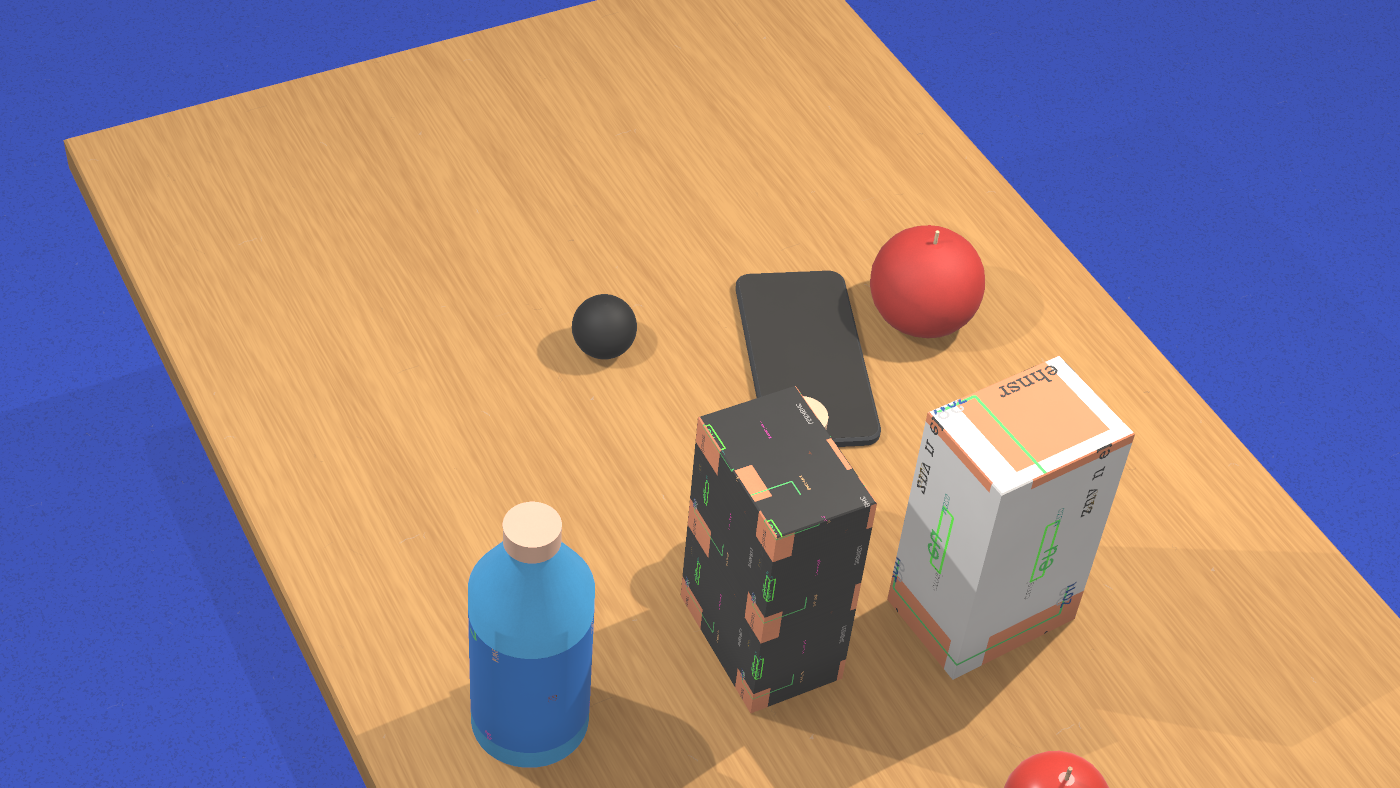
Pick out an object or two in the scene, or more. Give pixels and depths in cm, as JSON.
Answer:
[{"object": "bottle", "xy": [530, 642], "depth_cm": 108.7}, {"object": "phone", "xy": [809, 347], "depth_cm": 139.9}]

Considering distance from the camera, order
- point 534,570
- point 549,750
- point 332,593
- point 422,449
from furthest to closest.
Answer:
point 422,449 > point 332,593 > point 549,750 > point 534,570

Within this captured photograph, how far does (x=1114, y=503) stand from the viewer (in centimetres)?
133.4

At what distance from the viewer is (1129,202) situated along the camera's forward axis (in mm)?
2910

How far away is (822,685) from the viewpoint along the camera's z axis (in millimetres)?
1223

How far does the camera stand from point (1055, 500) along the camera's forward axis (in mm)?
1148

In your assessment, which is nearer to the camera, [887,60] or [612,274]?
[612,274]

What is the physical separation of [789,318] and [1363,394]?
1496 millimetres

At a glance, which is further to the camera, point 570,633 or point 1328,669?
point 1328,669

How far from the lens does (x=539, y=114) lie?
61.21 inches

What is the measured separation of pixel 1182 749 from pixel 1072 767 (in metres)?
0.11

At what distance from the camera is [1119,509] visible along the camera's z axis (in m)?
1.33

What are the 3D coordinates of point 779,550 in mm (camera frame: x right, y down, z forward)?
(41, 82, 1100)

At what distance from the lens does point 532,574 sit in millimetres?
1075

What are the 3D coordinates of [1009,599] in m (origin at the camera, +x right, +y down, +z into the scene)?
(0.176, 0.117, 1.201)

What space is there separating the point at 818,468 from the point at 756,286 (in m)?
0.33

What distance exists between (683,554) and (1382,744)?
1.390ft

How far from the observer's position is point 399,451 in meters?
1.32
